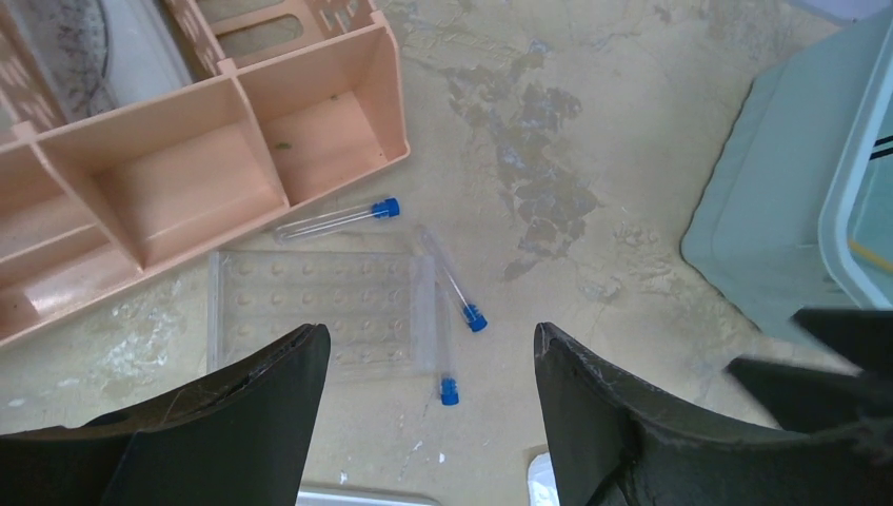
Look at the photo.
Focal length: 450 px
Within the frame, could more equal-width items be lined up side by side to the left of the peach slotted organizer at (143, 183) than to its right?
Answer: no
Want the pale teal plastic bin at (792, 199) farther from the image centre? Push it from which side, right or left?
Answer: left
